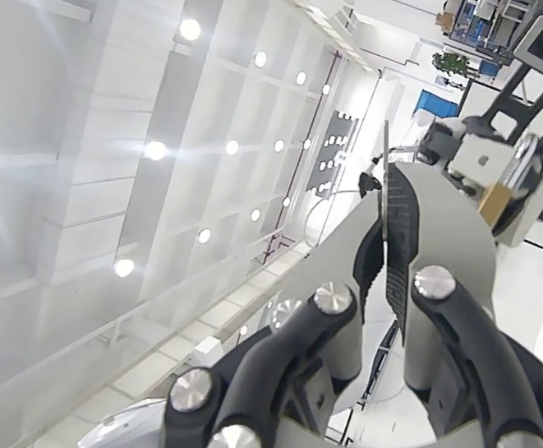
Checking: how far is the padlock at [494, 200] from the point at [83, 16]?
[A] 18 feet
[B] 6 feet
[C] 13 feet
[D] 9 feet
[C] 13 feet

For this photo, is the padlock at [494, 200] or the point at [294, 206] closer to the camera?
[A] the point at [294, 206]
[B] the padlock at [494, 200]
[B] the padlock at [494, 200]

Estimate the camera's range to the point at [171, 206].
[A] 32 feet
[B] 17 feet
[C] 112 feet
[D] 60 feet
[B] 17 feet

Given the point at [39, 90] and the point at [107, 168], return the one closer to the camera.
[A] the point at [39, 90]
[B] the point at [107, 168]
[A] the point at [39, 90]

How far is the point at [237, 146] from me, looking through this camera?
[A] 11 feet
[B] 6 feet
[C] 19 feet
[C] 19 feet

